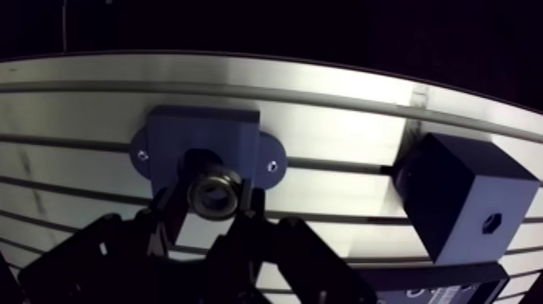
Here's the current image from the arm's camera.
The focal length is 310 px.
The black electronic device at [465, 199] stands 7.1 centimeters high.
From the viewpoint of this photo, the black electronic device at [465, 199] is 16.7 centimeters away.
